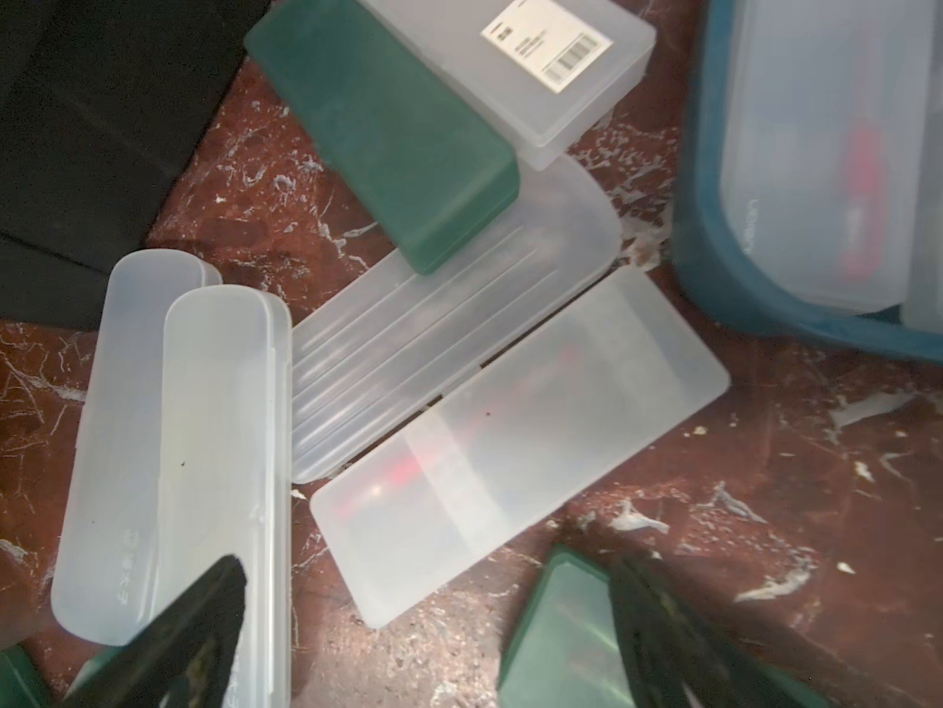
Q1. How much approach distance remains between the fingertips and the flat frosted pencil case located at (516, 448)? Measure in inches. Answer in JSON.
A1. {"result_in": 3.4}

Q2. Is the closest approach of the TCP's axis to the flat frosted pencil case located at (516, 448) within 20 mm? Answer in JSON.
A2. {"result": false}

